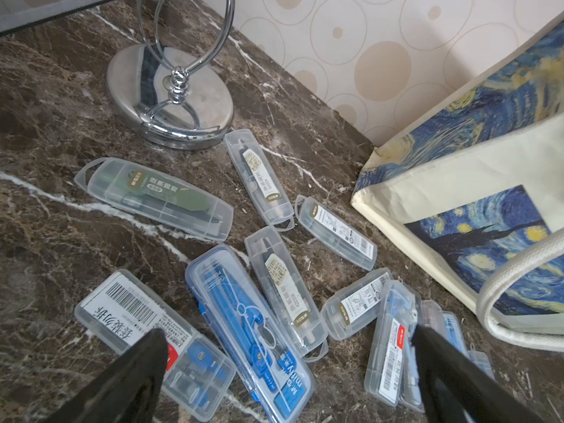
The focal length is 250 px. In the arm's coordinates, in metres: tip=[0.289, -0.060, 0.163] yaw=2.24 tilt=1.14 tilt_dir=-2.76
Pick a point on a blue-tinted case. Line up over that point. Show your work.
Blue-tinted case: at (240, 315)
Spot straight below the gripper: (197, 360)
Error right in the image: about 0.032 m
Error up in the image: about 0.034 m
Image right, in the arm's axes = (cos(yaw), sin(yaw)) = (cos(2.24), sin(2.24)) = (-0.620, 0.784)
Image up, in the arm's axes = (-sin(yaw), cos(yaw)) = (-0.784, -0.620)
Move = error right * image right + error up * image up = 0.032 * (-0.620, 0.784) + 0.034 * (-0.784, -0.620) = (-0.046, 0.004) m
Goal = tip + move = (0.289, -0.060) + (-0.046, 0.004) = (0.243, -0.056) m
Length of the move = sqrt((-0.046)^2 + 0.004^2) = 0.046 m
Lined up before moving (within 0.02 m)? 0.046 >= 0.02, so no
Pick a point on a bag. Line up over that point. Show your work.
Bag: at (511, 173)
Spot straight below the gripper: (197, 360)
Error right in the image: about 0.244 m
Error up in the image: about 0.152 m
Image right, in the arm's axes = (cos(yaw), sin(yaw)) = (cos(2.24), sin(2.24)) = (-0.620, 0.784)
Image up, in the arm's axes = (-sin(yaw), cos(yaw)) = (-0.784, -0.620)
Move = error right * image right + error up * image up = 0.244 * (-0.620, 0.784) + 0.152 * (-0.784, -0.620) = (-0.270, 0.097) m
Goal = tip + move = (0.289, -0.060) + (-0.270, 0.097) = (0.019, 0.037) m
Length of the move = sqrt((-0.270)^2 + 0.097^2) = 0.287 m
Lined up before moving (within 0.02 m)? 0.287 >= 0.02, so no
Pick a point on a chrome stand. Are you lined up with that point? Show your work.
Chrome stand: at (172, 109)
Spot straight below the gripper: (197, 360)
Error right in the image: about -0.076 m
Error up in the image: about 0.231 m
Image right, in the arm's axes = (cos(yaw), sin(yaw)) = (cos(2.24), sin(2.24)) = (-0.620, 0.784)
Image up, in the arm's axes = (-sin(yaw), cos(yaw)) = (-0.784, -0.620)
Move = error right * image right + error up * image up = -0.076 * (-0.620, 0.784) + 0.231 * (-0.784, -0.620) = (-0.134, -0.203) m
Goal = tip + move = (0.289, -0.060) + (-0.134, -0.203) = (0.155, -0.263) m
Length of the move = sqrt((-0.134)^2 + (-0.203)^2) = 0.243 m
Lined up (within 0.02 m)? 0.243 >= 0.02, so no
